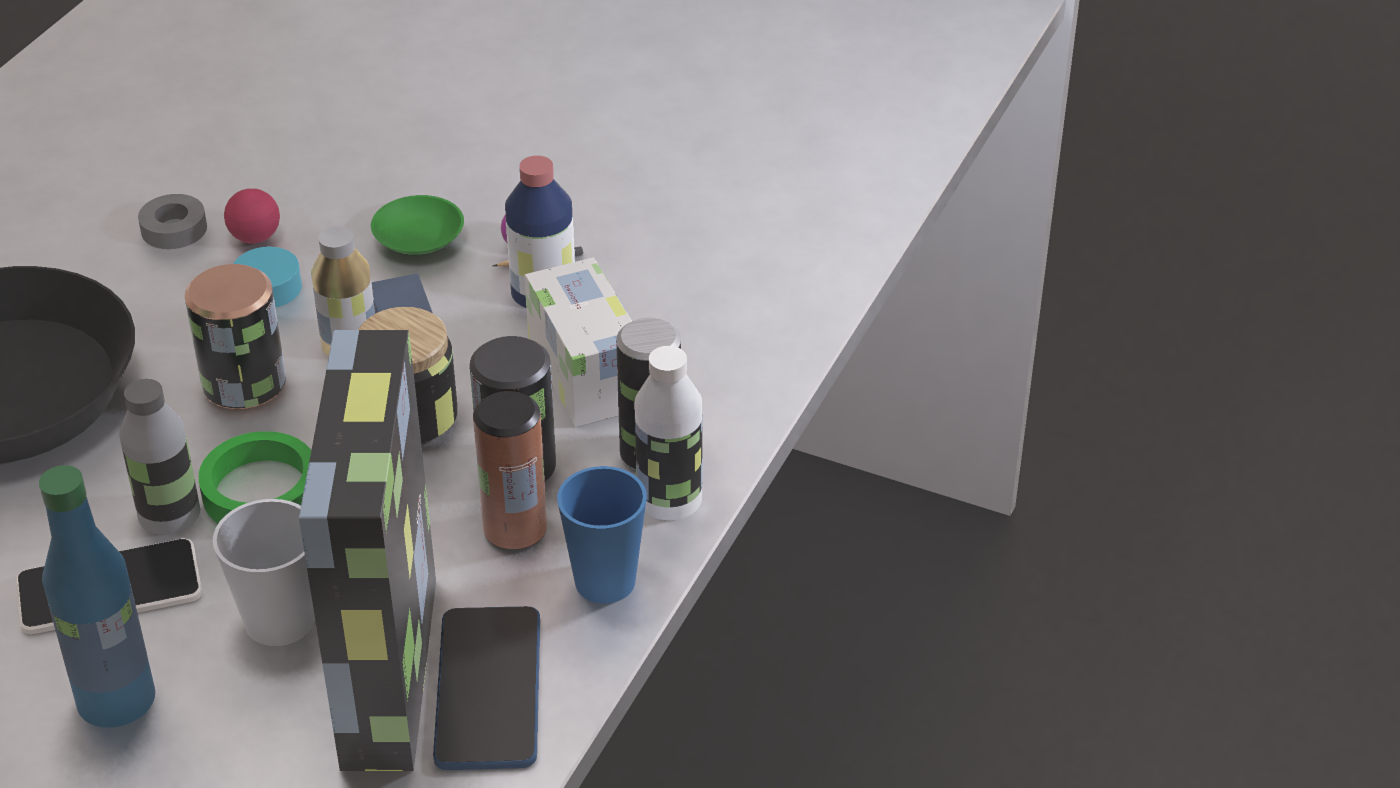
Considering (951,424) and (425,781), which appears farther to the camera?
(951,424)

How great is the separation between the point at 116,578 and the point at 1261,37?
8.951 ft

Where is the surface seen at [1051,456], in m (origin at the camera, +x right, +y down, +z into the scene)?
(0.477, 0.085, 3.134)

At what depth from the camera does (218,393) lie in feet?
6.59

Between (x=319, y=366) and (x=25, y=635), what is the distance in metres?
0.38

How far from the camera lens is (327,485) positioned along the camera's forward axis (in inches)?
61.65

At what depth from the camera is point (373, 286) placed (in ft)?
6.92

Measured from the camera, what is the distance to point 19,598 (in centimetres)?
184.0

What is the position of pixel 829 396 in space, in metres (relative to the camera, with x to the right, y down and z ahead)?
(0.171, 0.003, 3.055)

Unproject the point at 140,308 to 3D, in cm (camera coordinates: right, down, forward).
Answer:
(-51.5, -7.9, 212.5)

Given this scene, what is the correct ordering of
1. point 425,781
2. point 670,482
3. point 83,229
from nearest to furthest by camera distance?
point 425,781, point 670,482, point 83,229

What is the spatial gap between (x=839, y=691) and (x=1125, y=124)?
51.47 inches

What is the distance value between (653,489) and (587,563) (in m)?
0.11

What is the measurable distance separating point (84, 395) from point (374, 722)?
0.52 metres

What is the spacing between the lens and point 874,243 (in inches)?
86.52

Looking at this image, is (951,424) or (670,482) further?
(951,424)

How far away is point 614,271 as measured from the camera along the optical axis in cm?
216.6

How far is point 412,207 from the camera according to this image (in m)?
2.22

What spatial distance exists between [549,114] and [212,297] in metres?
0.52

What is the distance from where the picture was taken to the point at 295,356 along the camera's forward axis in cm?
207.4

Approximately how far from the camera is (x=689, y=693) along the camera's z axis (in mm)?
2818

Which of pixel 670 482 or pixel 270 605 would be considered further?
pixel 670 482

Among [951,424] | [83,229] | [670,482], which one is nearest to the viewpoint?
[670,482]
